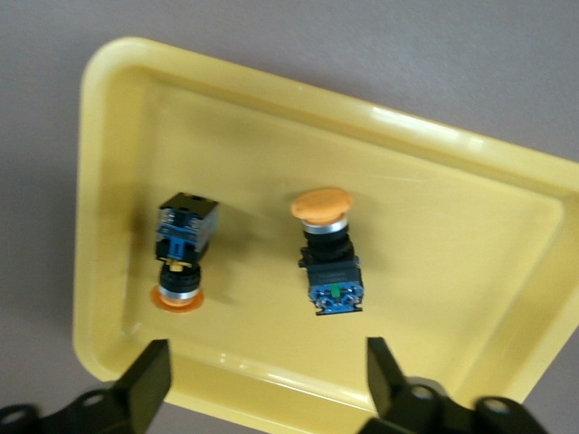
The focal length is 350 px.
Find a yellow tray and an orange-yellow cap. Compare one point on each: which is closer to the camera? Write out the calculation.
Yellow tray: at (465, 217), depth ≈ 22.9 cm
Orange-yellow cap: at (322, 207), depth ≈ 20.7 cm
Compare the depths: 20.7 < 22.9
Closer: orange-yellow cap
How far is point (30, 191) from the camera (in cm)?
25.9
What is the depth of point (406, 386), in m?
0.111
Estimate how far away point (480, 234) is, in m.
0.232
